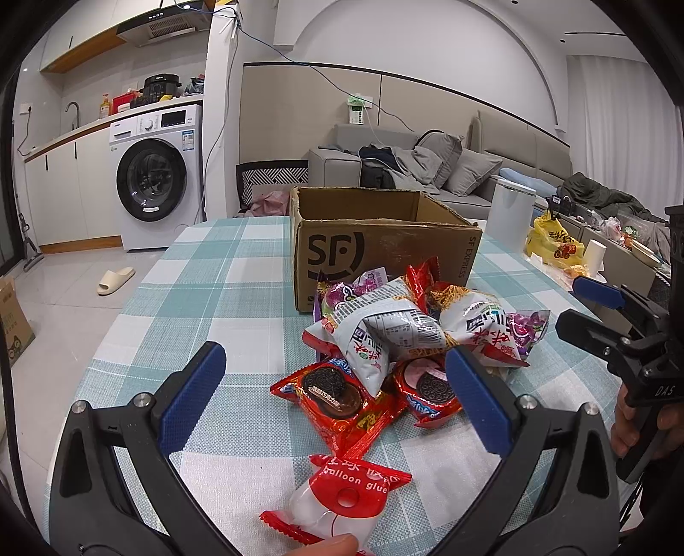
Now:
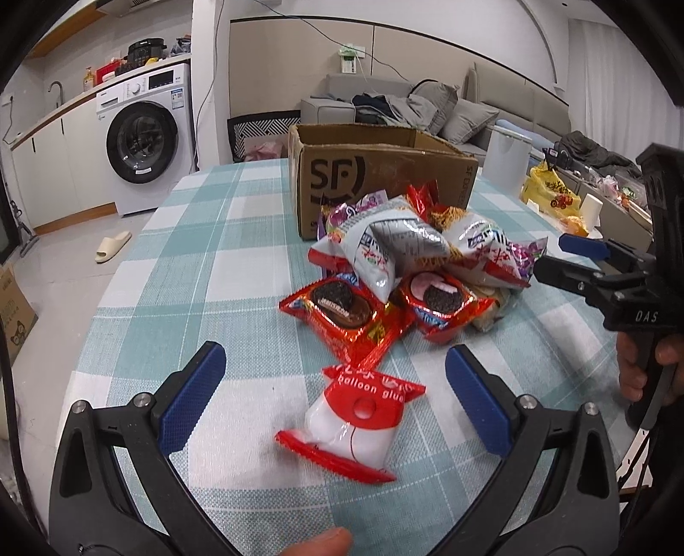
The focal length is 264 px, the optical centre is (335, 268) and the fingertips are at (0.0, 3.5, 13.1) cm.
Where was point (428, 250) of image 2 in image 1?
[423, 342]
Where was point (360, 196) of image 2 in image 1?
[359, 273]
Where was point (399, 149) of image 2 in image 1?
[400, 223]
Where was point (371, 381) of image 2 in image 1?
[356, 473]
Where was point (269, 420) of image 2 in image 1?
[255, 497]
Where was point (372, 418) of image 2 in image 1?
[355, 507]
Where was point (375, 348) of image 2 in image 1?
[363, 437]
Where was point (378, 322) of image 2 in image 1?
[369, 411]
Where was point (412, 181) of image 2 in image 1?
[413, 258]
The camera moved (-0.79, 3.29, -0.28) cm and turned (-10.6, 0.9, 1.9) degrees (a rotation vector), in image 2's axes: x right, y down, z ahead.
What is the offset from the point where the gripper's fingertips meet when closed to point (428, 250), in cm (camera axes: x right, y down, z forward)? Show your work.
In image 1: (423, 342)
Lens distortion: too large to triangulate
Depth ~ 19.9 cm
Right of the camera ~ 7.4 cm
Down from the camera ~ -1.5 cm
From the fingertips = (right, down, depth) - fingertips = (7.4, -1.5, 19.9) - (0.0, 3.5, 13.1) = (7.4, -5.0, 6.8) cm
Between the fingers? no
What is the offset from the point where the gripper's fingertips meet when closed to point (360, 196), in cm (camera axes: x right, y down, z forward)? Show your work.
In image 1: (359, 273)
Lens distortion: small
Corrected for the turn = (359, 273) rotated by (10.6, -0.9, -1.9) degrees = (354, 223)
Shift in y = 223 - 196 = 27 px
Pixels from centre = 223 - 268 = -45 px
Depth = (focal length * move down - pixels from centre * move ahead) / shift = (264 * 3.29 - (-45) * (-0.28)) / 27 = (868.56 - 12.6) / 27 = 855.96 / 27 = 31.7 cm
Right of the camera ~ 3.1 cm
Down from the camera ~ -8.9 cm
From the fingertips = (right, down, depth) - fingertips = (3.1, -8.9, 31.7) - (0.0, 3.5, 13.1) = (3.1, -12.4, 18.6) cm
Between the fingers? no
